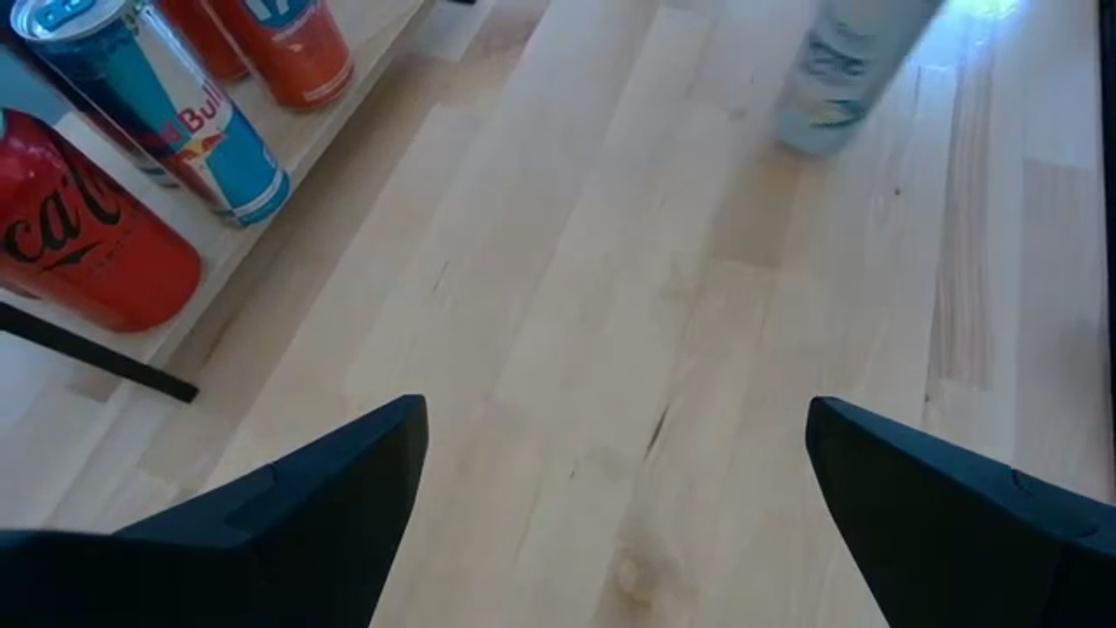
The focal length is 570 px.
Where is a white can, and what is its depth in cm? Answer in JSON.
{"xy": [865, 32], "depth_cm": 30.6}
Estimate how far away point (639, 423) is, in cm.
32.4
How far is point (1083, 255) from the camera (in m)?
0.349
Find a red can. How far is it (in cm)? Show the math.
Pixel: (95, 255)
Edge pixels: (23, 290), (113, 182)
Apparent size = √((113 - 23)² + (290 - 182)²) = 141 px
Real size ≈ 6.4 cm
Distance = focal length · real size / apparent size = 570 · 6.4 / 141 = 25.9 cm
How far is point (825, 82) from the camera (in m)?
0.341
